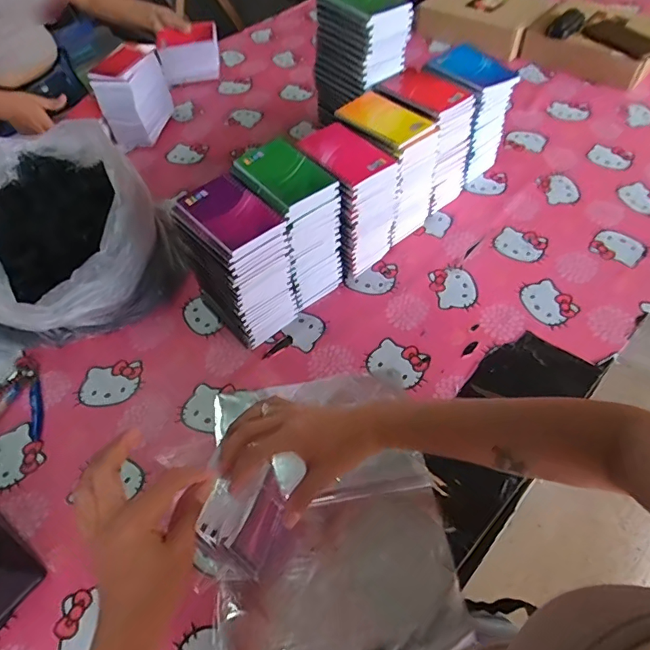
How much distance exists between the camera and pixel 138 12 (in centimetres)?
118.0

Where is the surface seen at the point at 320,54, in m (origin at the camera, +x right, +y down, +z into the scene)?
(-0.008, -0.465, 0.831)

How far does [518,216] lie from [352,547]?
635mm

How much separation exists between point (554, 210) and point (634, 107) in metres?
0.42

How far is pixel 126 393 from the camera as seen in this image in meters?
0.68

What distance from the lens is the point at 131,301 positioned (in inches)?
28.83

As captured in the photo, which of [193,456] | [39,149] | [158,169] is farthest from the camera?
[158,169]

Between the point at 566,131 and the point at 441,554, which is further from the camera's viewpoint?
the point at 566,131

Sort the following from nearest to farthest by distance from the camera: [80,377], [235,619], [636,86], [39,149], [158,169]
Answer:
[235,619] → [80,377] → [39,149] → [158,169] → [636,86]

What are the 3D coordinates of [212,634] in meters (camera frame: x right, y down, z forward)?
(-0.116, 0.321, 0.501)

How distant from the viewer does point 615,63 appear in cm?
113.5

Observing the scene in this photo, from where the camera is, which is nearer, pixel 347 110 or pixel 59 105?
pixel 347 110

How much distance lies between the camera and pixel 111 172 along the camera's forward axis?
689mm

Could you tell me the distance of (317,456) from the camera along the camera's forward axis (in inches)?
17.64

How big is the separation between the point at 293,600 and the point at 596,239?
29.23 inches

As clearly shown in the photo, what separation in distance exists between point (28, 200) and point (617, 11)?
56.09 inches

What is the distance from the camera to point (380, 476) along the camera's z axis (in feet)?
1.96

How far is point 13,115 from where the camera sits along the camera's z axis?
0.96 m

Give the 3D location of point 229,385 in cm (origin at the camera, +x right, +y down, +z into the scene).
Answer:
(-13.3, 8.5, 67.7)

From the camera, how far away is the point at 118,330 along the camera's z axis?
73.9 cm

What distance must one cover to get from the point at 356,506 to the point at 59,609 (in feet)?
1.11

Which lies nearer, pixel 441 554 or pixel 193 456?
pixel 441 554

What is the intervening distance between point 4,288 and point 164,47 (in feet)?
2.55
